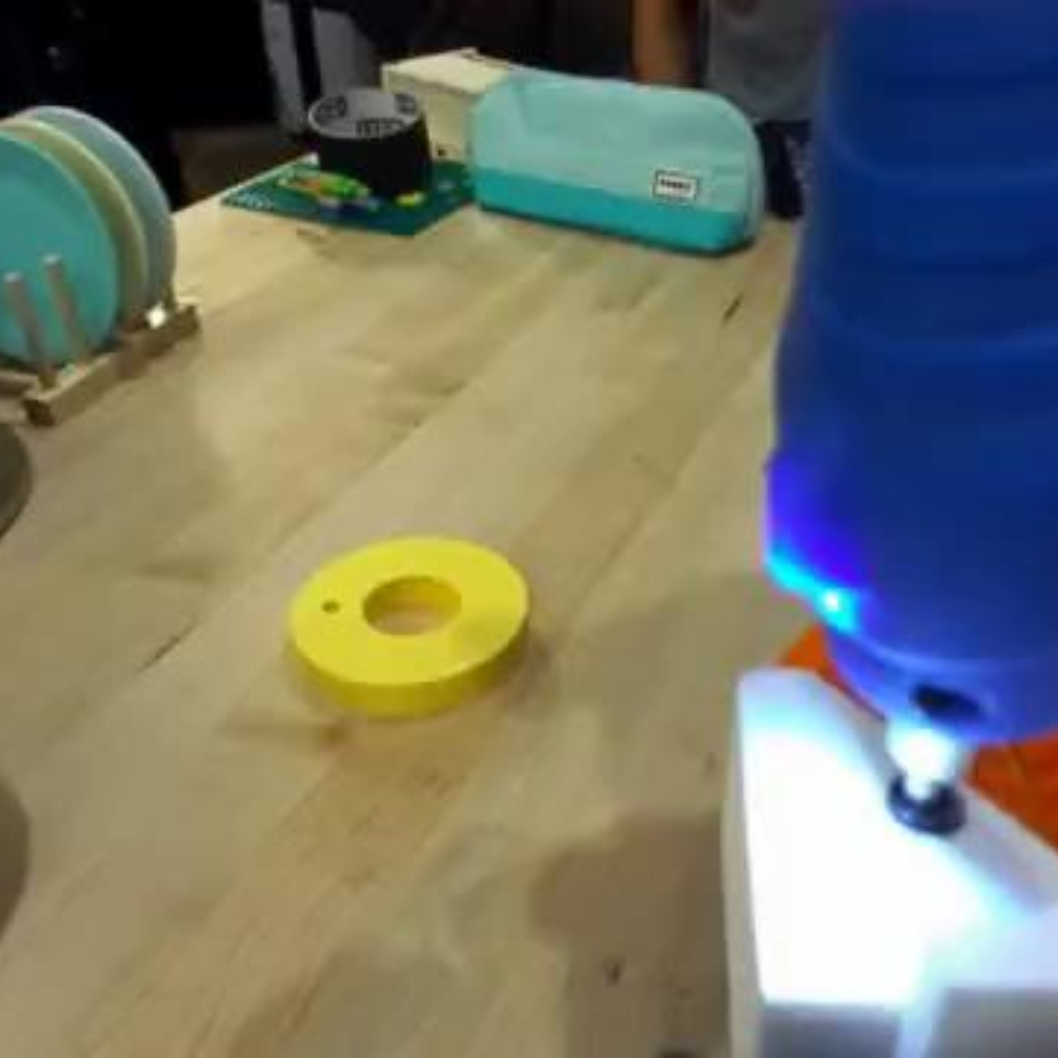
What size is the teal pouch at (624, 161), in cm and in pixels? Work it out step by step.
Actual size: about 22.2 cm
Endpoints: (470, 142), (761, 179)
Size in pixels = sqrt((761 - 470)^2 + (179 - 142)^2) = 293 px
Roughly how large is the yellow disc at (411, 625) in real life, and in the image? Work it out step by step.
Actual size: about 8.7 cm
Endpoints: (289, 625), (524, 625)
Size in pixels = 524 - 289 = 235 px
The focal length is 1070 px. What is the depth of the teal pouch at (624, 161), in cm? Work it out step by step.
Depth = focal length * actual size / size in pixels = 1070 * 22.2 / 293 = 81.1 cm
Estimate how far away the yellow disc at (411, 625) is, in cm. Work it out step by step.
Depth = focal length * actual size / size in pixels = 1070 * 8.7 / 235 = 39.6 cm
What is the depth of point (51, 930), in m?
0.311
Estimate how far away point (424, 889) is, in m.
0.329
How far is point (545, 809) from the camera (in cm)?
35.7
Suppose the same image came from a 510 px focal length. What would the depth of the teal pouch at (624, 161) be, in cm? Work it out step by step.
Depth = focal length * actual size / size in pixels = 510 * 22.2 / 293 = 38.6 cm
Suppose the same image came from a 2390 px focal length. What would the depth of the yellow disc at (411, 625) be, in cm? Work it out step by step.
Depth = focal length * actual size / size in pixels = 2390 * 8.7 / 235 = 88.5 cm
